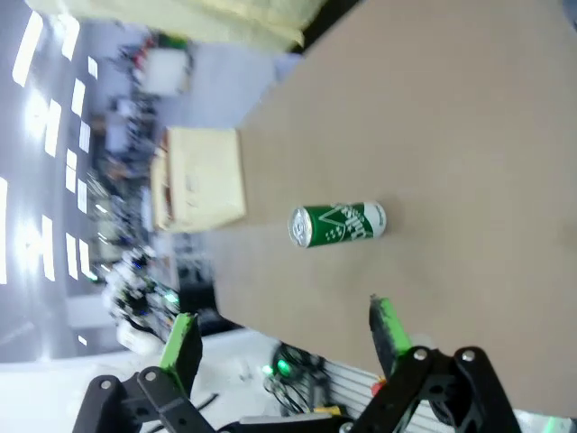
Prompt: closer to camera: the surface at [30, 135] or the surface at [341, 400]?
Response: surface at [341, 400]

Prompt: closer to camera: the surface at [220, 80] or the surface at [370, 417]?
Response: surface at [370, 417]

Prompt: closer to camera: the surface at [229, 86] or the surface at [92, 216]?
Response: surface at [229, 86]

Prompt: I'd like to know the distance between the surface at [304, 234] and the surface at [30, 135]. (in cm)
Response: 438

Prompt: Would the surface at [304, 234] be more than 20 centimeters from the camera in this shot?
Response: yes

Prompt: what's the real distance the surface at [341, 400] to the surface at [92, 216]
(in cm)
Response: 478

